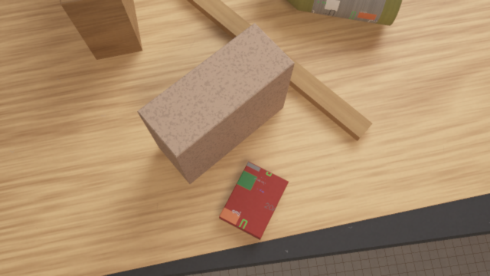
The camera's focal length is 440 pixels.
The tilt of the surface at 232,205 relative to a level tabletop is 0°.
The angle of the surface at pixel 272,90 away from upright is 0°.
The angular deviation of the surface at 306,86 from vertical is 90°.
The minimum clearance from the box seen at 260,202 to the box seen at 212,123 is 0.8 inches.
